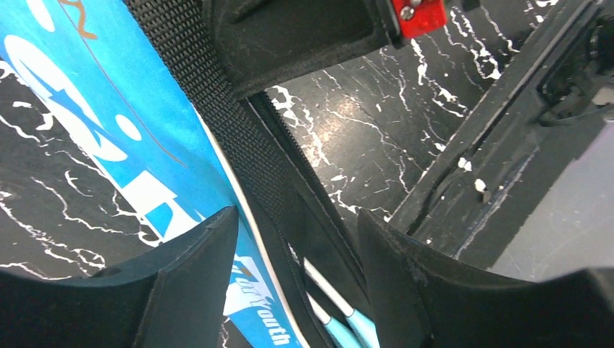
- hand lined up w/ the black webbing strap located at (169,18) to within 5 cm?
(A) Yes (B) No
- (B) No
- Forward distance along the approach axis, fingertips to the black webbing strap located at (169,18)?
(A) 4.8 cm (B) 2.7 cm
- (B) 2.7 cm
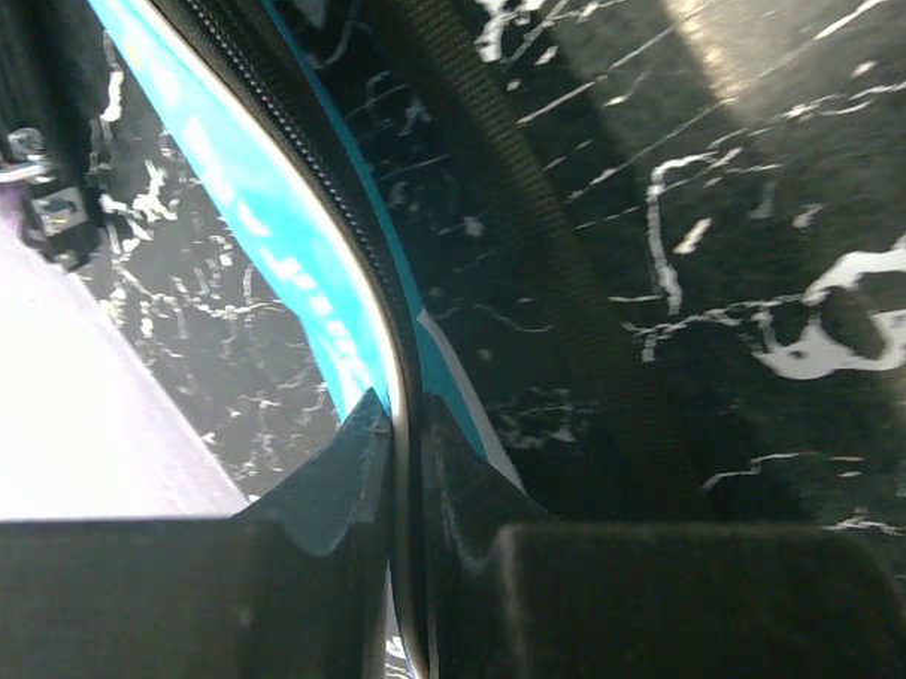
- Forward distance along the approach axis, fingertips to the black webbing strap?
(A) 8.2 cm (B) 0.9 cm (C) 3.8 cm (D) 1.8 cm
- (A) 8.2 cm
